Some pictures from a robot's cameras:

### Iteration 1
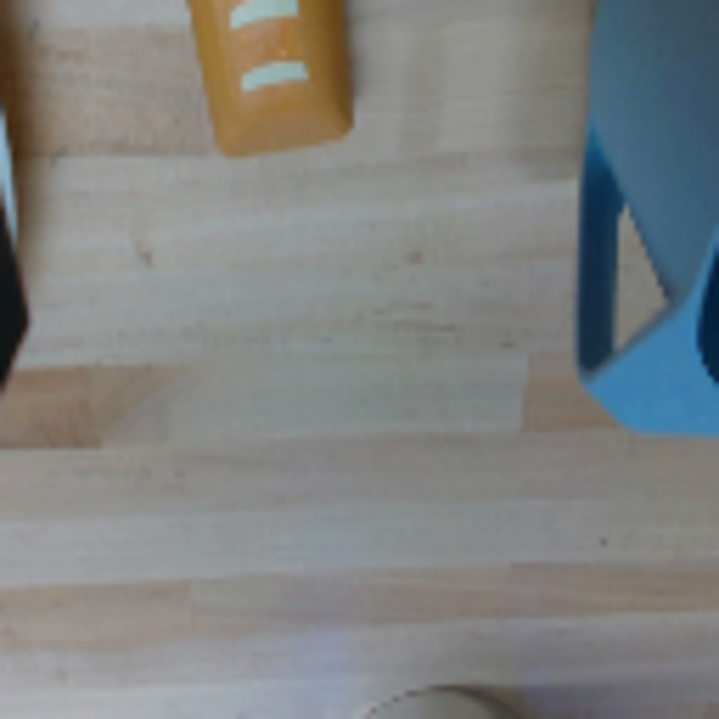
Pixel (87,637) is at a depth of 38.8cm.
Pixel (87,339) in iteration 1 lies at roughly 29.3cm from the camera.
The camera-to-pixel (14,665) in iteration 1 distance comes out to 39.1cm.

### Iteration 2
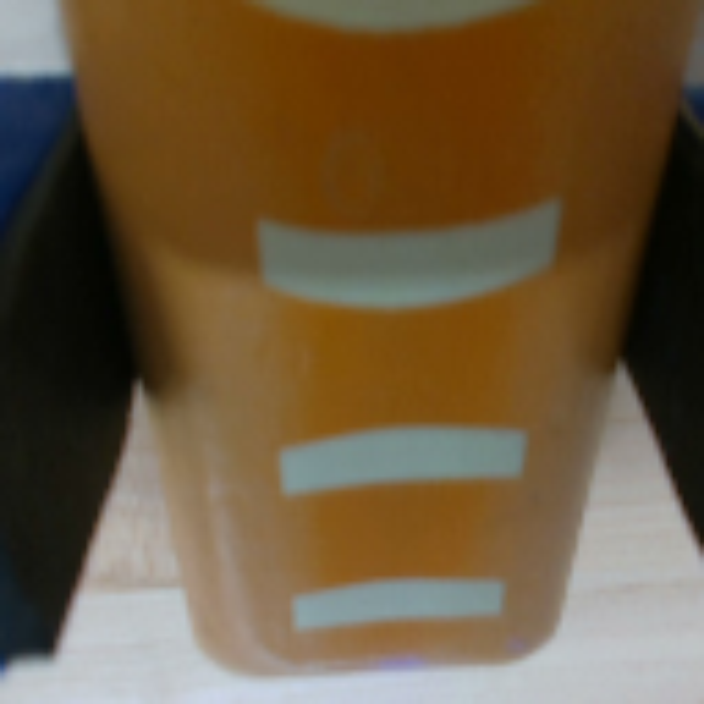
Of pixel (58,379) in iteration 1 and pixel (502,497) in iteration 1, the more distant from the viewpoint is pixel (502,497) in iteration 1.
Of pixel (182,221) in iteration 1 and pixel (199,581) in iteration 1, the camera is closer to pixel (182,221) in iteration 1.
